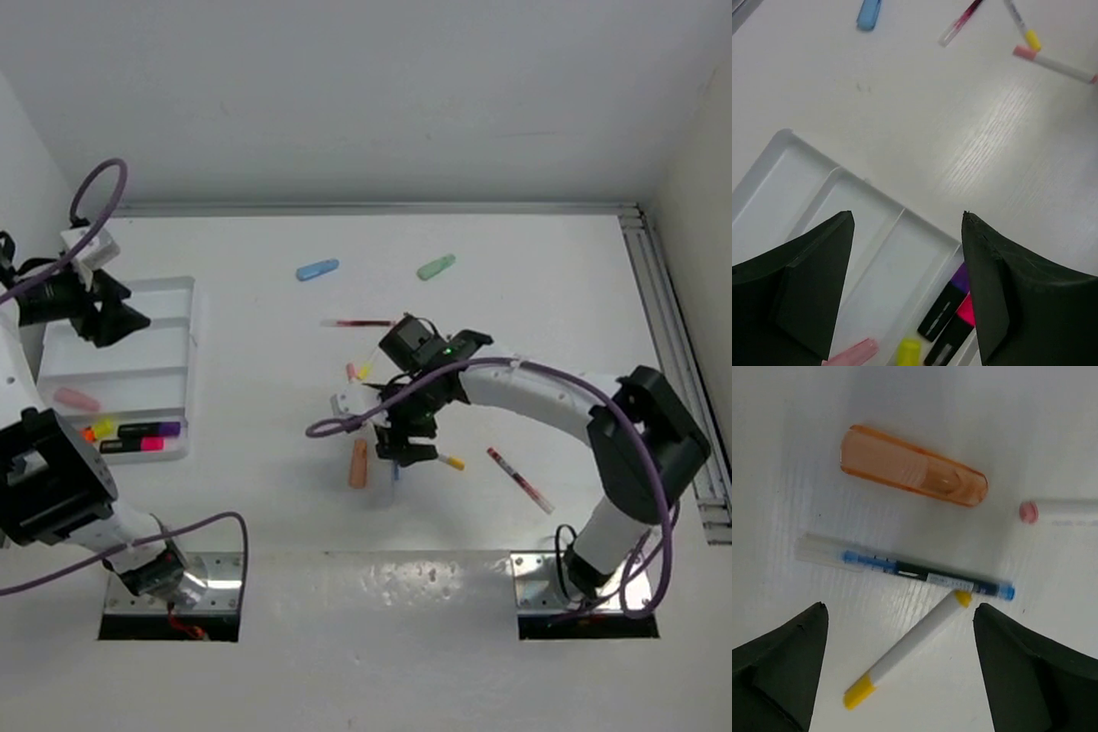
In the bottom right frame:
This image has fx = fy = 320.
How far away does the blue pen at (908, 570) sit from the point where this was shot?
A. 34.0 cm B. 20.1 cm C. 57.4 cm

B

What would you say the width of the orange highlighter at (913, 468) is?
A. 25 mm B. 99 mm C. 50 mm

A

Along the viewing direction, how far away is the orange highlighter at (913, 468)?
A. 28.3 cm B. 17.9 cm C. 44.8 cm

B

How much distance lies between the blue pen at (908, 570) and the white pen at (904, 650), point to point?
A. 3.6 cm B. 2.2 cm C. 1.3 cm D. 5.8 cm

D

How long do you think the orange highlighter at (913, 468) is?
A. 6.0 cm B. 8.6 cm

B

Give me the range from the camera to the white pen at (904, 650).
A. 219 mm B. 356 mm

A

